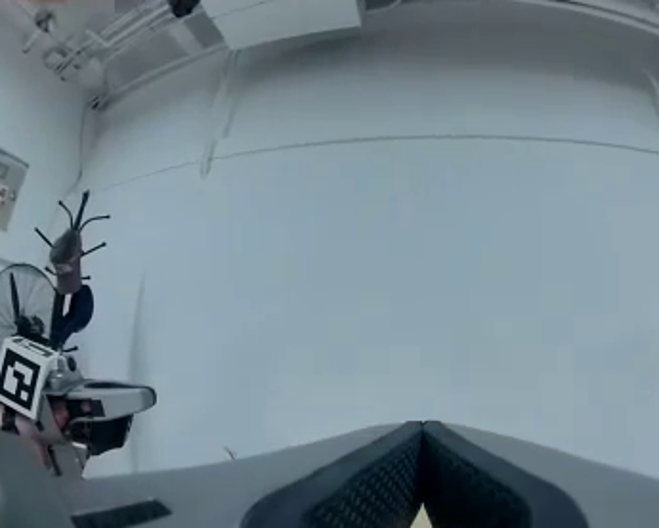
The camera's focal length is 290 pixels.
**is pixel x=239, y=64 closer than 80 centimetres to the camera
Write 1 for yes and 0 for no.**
0

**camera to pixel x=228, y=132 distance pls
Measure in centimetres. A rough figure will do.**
approx. 175 centimetres

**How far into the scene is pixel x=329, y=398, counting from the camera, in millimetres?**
approx. 1111 millimetres

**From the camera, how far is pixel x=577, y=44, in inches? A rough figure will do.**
approx. 45 inches

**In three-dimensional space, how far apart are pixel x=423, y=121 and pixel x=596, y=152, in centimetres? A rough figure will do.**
approx. 89 centimetres

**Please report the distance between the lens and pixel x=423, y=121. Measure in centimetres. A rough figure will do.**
approx. 130 centimetres

